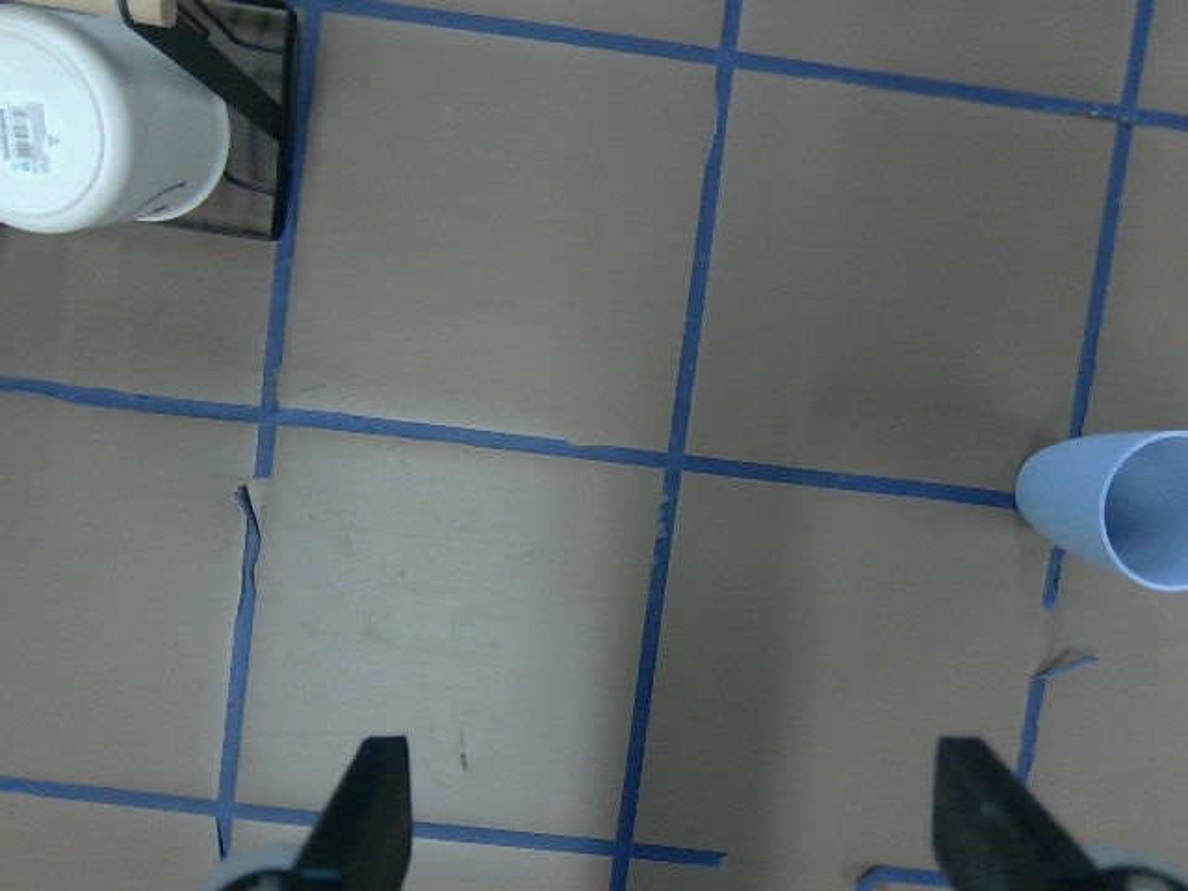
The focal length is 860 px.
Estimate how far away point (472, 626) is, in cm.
51.2
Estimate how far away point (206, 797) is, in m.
0.512
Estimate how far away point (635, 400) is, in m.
0.509
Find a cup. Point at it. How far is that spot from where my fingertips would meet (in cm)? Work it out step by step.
Where the fingertips would meet: at (665, 756), depth ≈ 16.0 cm
Cup: at (1127, 529), depth ≈ 47.8 cm
Ahead = object depth - fingertip depth = 47.8 - 16.0 = 31.8 cm
Right of the fingertips ≈ 28.2 cm
Down from the fingertips ≈ -1.0 cm
Total distance = √(ahead² + right² + down²) = √(31.8² + 28.2² + (-1.0)²) = 42.5 cm
